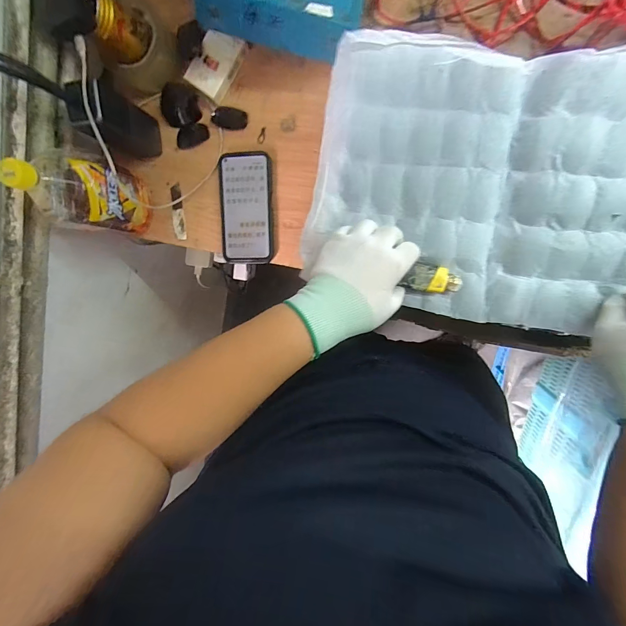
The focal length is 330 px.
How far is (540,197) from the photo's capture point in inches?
14.52

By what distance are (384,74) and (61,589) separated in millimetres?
486

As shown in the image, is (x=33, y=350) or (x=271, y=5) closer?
(x=271, y=5)

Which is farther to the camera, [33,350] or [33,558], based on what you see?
[33,350]

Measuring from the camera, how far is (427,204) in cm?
38.1

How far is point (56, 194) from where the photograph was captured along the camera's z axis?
0.46 m

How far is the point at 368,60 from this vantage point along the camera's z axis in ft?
1.17

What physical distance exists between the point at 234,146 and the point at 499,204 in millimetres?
388

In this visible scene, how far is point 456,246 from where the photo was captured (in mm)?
386

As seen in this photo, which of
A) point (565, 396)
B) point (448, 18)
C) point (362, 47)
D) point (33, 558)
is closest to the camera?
point (33, 558)

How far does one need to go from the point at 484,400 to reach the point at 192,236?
0.54m

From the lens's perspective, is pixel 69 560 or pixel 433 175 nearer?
pixel 69 560

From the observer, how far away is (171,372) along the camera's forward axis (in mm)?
294

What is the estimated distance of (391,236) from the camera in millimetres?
338

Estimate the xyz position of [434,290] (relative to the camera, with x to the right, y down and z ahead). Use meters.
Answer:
(0.140, -0.026, 0.385)

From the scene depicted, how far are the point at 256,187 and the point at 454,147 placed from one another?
279mm

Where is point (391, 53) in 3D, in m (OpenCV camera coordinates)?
(0.083, -0.276, 0.355)

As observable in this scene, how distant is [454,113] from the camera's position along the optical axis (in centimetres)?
36.4

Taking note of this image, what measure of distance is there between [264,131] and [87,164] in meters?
0.24

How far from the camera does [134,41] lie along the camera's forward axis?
451mm

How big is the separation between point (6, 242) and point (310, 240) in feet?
1.27

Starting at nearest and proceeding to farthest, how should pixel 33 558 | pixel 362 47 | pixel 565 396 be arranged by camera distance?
pixel 33 558 < pixel 362 47 < pixel 565 396

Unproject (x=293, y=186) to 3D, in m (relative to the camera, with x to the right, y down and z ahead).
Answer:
(-0.030, -0.197, 0.520)
